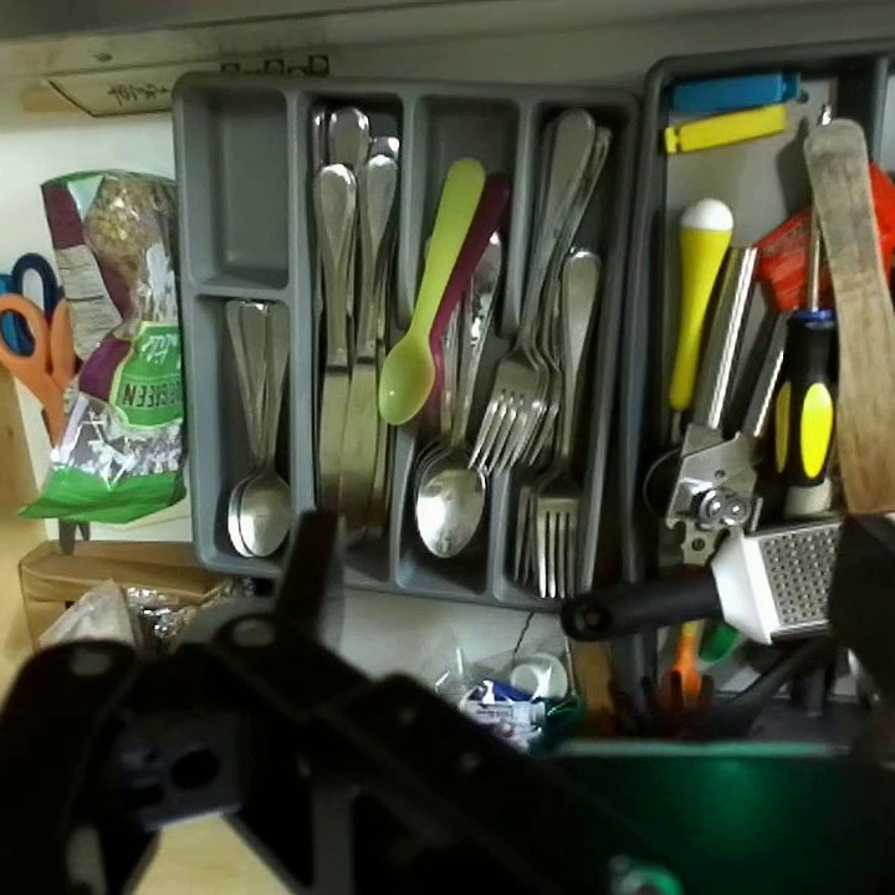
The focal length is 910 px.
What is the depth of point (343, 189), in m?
0.514
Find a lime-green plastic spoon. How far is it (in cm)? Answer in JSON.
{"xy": [408, 374], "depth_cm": 54.4}
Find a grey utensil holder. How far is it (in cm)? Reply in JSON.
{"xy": [241, 113], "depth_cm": 53.0}
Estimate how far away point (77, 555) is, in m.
0.659
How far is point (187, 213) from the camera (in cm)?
52.8
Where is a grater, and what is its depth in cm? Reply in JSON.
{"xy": [772, 567], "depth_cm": 51.4}
